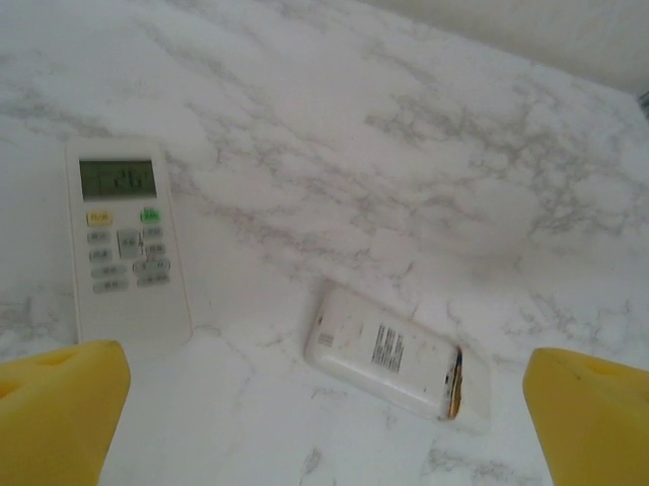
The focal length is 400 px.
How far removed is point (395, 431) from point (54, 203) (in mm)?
248

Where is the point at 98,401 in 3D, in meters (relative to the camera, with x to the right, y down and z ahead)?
(-0.048, 0.034, 0.084)

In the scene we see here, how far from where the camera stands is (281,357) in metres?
0.242

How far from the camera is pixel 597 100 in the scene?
587mm

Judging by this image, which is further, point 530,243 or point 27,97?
point 530,243

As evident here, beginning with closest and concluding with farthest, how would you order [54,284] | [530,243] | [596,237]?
1. [54,284]
2. [530,243]
3. [596,237]

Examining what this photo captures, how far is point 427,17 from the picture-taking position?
47.5cm

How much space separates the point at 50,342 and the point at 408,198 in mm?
269

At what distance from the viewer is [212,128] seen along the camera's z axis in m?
0.288

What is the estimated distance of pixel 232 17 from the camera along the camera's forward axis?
341mm

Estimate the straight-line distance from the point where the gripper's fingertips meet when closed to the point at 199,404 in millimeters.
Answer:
149

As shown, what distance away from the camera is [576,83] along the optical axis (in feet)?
1.894

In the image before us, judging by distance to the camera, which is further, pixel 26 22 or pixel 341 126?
pixel 341 126

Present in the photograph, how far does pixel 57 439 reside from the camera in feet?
0.236

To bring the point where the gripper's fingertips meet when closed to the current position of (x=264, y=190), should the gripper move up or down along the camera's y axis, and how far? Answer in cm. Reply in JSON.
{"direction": "up", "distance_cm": 6.6}

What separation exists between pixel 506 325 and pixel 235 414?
230 mm

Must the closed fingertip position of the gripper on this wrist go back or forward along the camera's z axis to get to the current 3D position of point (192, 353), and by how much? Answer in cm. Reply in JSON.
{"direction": "forward", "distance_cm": 12.7}

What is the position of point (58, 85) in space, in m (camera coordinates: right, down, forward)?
(-0.170, -0.100, 0.253)

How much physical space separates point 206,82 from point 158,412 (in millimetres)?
232

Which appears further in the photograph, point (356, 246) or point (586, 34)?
point (586, 34)

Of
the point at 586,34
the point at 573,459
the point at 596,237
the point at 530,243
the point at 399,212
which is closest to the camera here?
the point at 573,459

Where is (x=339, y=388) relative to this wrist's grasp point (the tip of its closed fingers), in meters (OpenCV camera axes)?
(0.009, 0.063, 0.154)

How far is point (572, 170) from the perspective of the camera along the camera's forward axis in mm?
474

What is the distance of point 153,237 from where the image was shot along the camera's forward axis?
22.3cm

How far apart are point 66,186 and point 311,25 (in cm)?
27.6

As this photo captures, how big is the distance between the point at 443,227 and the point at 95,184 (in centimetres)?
26.3

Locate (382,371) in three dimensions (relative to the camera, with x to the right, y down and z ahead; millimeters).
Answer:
(37, 81, 247)
